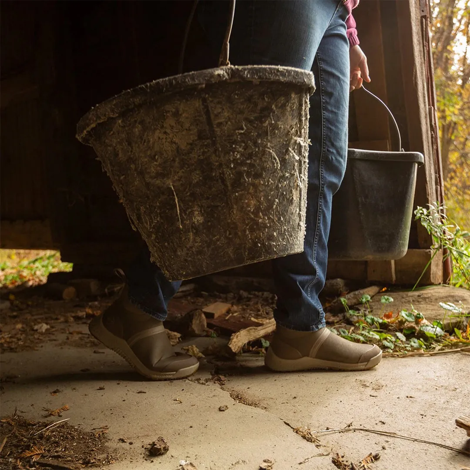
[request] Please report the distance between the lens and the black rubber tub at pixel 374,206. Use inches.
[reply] 72.1 inches.
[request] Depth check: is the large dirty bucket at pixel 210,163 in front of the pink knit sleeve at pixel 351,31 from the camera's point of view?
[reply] Yes.
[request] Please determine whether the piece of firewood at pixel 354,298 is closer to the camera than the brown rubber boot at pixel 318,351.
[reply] No.
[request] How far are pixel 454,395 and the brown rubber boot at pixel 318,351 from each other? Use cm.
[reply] 32.2 centimetres.
